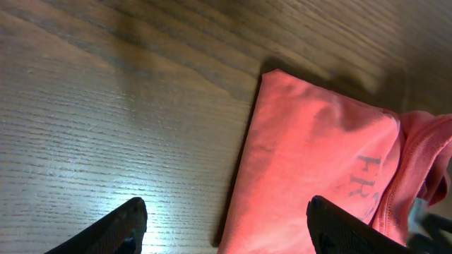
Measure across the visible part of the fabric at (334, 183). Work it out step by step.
Physical size ≈ 16.2 cm
Edge pixels: (241, 160), (411, 202)
Size in the image = √((411 − 241)² + (202 − 160)²) = 175 px
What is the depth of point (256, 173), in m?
0.189
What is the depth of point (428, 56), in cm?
27.2
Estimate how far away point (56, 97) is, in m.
0.148
